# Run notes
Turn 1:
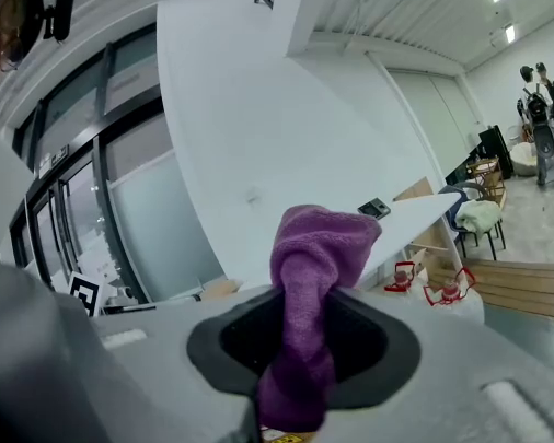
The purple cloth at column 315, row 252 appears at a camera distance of 0.10m.
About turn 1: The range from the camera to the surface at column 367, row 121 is 1.27m.
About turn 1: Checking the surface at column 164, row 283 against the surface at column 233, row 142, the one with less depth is the surface at column 233, row 142.
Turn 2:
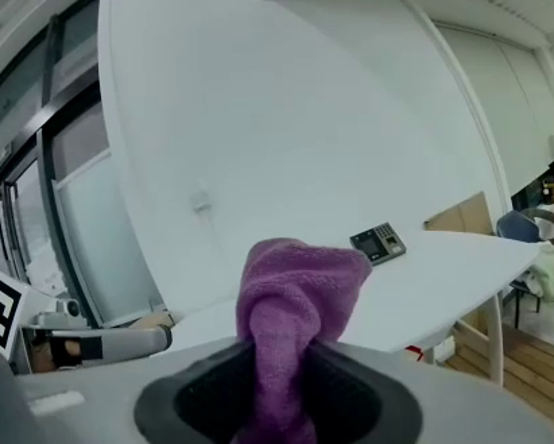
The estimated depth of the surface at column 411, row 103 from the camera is 1.06m.
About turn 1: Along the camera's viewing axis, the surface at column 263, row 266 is 1.13m out.
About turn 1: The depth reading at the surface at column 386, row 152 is 1.29m.
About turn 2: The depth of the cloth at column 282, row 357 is 0.09m.
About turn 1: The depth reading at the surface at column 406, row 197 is 1.29m.
